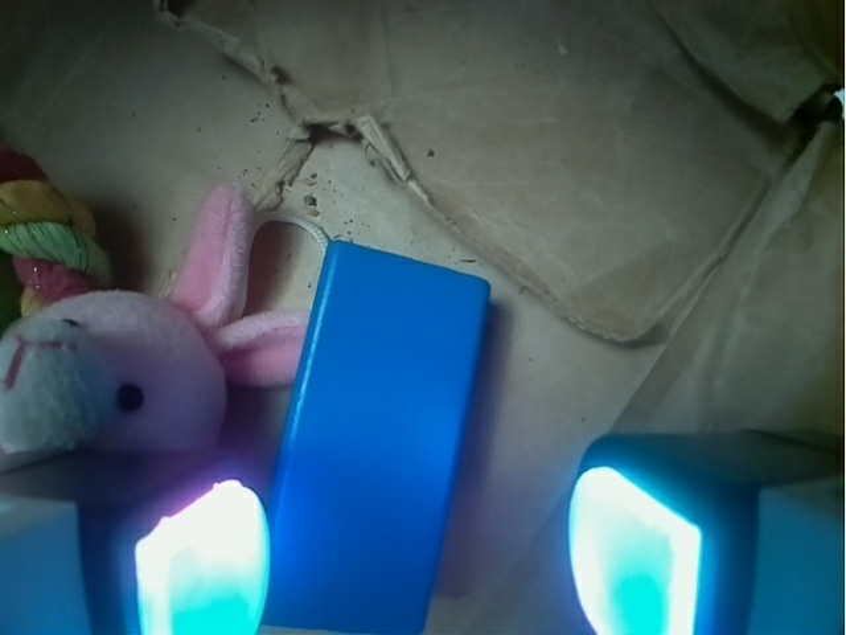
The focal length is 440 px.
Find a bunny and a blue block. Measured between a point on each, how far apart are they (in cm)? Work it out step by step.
Bunny: at (115, 371), depth ≈ 6.5 cm
Blue block: at (380, 400), depth ≈ 7.3 cm
Gap in the image plane ≈ 4.1 cm
Depth gap = 7.3 − 6.5 = 0.8 cm
Straight-line distance = √(gap in the image plane² + depth gap²) = √(4.1² + 0.8²) = 4.2 cm
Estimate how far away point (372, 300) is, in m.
0.074
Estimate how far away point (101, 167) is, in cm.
10.5
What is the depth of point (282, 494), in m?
0.070
